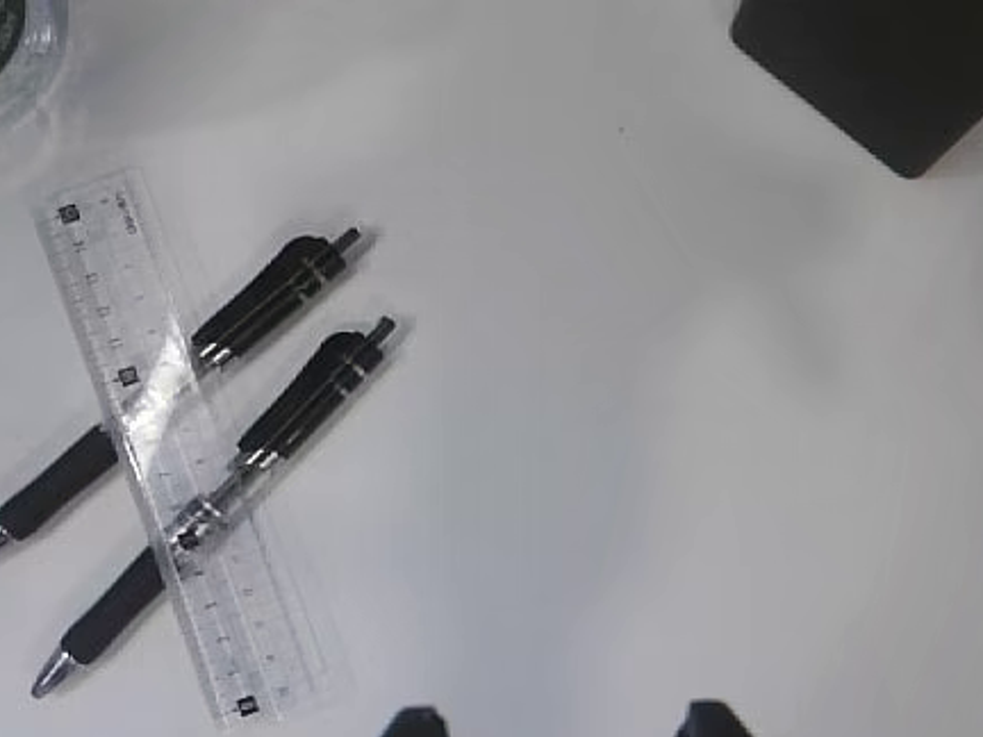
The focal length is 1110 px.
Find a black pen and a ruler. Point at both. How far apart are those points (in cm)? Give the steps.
Black pen: at (337, 374), depth ≈ 32.8 cm
Ruler: at (246, 626), depth ≈ 32.9 cm
Difference in the image plane ≈ 7.9 cm
Depth difference = 32.9 - 32.8 = 0.1 cm
Total distance = sqrt(difference in the image plane^2 + depth difference^2) = sqrt(7.9^2 + 0.1^2) = 7.9 cm
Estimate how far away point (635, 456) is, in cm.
33.7
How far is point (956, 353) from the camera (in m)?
0.343
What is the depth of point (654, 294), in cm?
34.1
